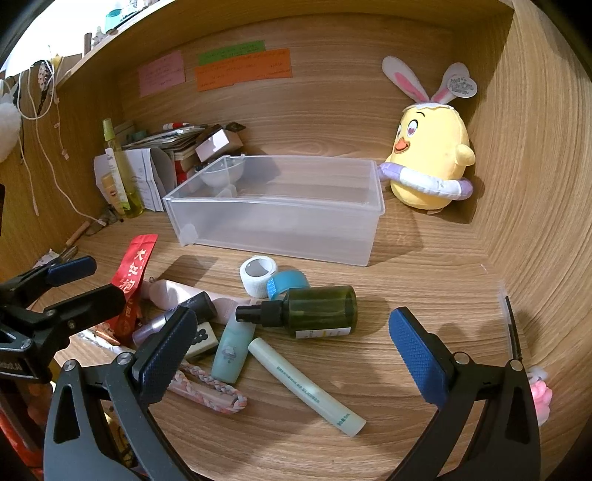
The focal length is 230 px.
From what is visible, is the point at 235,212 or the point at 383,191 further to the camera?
the point at 383,191

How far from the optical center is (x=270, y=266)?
22.7cm

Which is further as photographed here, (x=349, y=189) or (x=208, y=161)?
(x=208, y=161)

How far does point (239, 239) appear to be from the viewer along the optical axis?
0.888ft

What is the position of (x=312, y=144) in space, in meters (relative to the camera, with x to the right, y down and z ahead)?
(0.042, -0.204, 0.426)

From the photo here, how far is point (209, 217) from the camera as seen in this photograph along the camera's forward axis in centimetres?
25.7

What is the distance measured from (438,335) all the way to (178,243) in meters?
0.345

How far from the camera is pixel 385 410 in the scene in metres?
0.124

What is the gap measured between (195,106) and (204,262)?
0.374 metres

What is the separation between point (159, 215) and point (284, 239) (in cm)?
28.8

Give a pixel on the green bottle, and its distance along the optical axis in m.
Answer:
[318, 310], 0.161 m

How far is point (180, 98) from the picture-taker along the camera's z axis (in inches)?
15.67

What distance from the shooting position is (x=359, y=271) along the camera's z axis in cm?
24.3

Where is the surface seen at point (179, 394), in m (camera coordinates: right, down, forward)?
(-0.087, 0.116, 0.133)

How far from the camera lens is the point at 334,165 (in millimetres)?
332

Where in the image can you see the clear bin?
(273, 207)

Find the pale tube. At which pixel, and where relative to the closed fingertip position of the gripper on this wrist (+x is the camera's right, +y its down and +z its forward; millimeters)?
[306, 384], offset (9, 60, 8)

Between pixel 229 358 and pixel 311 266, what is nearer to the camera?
pixel 229 358

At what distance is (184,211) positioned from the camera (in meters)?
0.260

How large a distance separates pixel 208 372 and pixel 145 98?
61.0 cm
